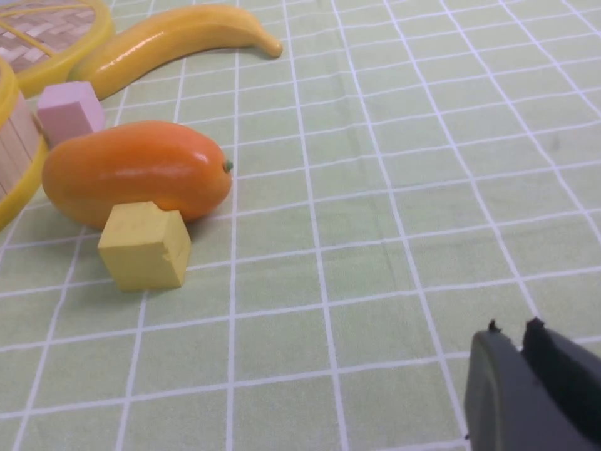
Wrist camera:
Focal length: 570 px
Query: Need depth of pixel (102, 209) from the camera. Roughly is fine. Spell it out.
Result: Thirty-three centimetres.
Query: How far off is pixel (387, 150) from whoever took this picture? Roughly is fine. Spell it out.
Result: Thirty-eight centimetres.
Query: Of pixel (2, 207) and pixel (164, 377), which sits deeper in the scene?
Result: Pixel (2, 207).
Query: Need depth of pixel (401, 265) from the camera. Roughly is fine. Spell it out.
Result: Thirty-one centimetres.
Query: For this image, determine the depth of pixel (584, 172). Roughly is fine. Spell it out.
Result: Thirty-four centimetres.
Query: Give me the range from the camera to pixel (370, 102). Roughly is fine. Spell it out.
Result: Forty-three centimetres.
